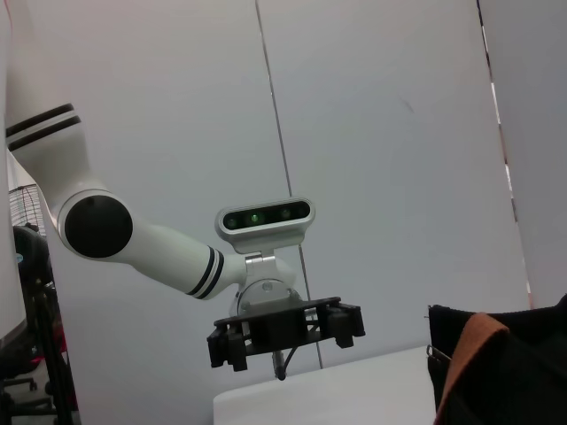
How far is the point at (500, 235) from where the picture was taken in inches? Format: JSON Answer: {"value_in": 38.4}
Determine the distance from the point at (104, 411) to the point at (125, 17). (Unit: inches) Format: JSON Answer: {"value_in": 25.1}
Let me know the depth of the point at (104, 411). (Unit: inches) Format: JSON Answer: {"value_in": 34.2}
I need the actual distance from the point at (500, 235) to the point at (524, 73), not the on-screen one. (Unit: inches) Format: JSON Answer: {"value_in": 11.2}
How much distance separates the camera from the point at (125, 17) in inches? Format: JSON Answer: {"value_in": 34.4}
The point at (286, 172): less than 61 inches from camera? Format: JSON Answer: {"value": true}
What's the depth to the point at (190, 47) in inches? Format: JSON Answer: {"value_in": 35.1}
